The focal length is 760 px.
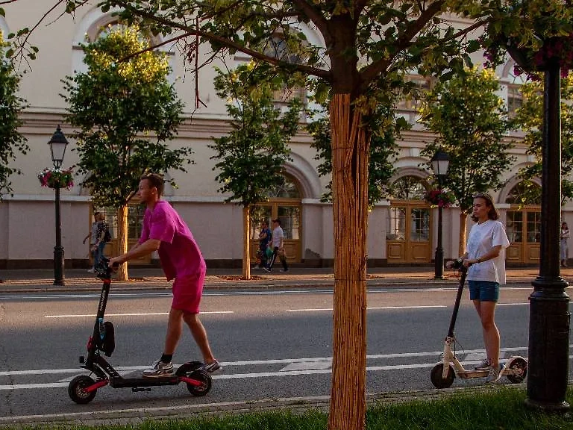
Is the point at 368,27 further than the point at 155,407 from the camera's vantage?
No

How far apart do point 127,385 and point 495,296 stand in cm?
351

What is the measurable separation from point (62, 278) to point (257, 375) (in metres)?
12.3

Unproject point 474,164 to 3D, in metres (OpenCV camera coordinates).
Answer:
(5.91, -1.59, 23.88)

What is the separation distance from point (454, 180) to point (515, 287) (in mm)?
4684

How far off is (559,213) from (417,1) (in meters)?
2.28

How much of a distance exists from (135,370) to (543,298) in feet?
13.2

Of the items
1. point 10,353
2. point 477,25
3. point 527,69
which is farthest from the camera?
point 10,353

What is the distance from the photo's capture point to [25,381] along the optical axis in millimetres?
7263

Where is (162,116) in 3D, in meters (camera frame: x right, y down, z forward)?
(-3.31, -2.61, 20.08)

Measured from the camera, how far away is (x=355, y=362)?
3.88m

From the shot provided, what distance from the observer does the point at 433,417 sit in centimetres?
539

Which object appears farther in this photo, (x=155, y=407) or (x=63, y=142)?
(x=63, y=142)

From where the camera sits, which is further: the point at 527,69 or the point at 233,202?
the point at 233,202

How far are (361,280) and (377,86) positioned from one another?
40.8 inches

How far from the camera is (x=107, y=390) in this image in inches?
276

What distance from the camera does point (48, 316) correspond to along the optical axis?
39.1 ft

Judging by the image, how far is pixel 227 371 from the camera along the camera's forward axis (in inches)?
308

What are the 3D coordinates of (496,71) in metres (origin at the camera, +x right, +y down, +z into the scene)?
(7.99, -5.47, 28.84)

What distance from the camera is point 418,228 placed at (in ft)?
95.8

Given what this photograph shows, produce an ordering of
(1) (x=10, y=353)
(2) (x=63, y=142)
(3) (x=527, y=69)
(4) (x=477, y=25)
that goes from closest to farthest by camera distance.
(4) (x=477, y=25), (3) (x=527, y=69), (1) (x=10, y=353), (2) (x=63, y=142)

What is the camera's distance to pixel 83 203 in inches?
970

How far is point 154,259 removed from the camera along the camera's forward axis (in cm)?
2635
